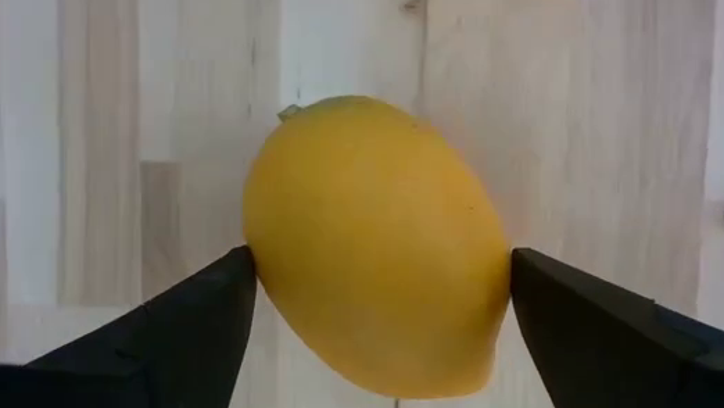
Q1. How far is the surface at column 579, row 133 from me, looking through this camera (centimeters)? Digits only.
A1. 13.4

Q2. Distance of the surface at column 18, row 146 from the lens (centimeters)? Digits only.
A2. 13.2

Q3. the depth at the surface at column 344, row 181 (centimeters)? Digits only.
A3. 9.3

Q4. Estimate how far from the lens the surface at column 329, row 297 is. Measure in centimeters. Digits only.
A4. 9.4

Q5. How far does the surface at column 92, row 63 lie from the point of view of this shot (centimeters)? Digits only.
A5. 13.0

